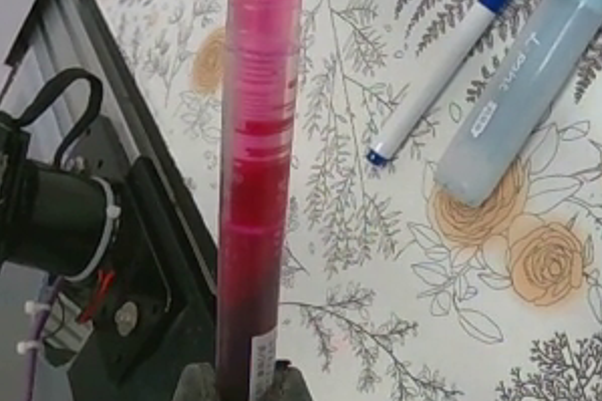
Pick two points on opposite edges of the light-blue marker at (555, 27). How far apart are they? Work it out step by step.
True span ≈ 2.0 cm
Edge pixels: (533, 13), (586, 47)
Span in the image = √((586 − 533)² + (47 − 13)²) = 63 px
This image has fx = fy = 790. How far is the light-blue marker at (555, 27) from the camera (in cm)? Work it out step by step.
Depth = focal length × true span / span in the image = 790 × 2.0 / 63 = 25.1 cm
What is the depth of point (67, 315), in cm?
51.4
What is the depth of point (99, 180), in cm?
47.6
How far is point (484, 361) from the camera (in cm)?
26.2
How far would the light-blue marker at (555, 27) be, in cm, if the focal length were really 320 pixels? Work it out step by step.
Depth = focal length × true span / span in the image = 320 × 2.0 / 63 = 10.2 cm
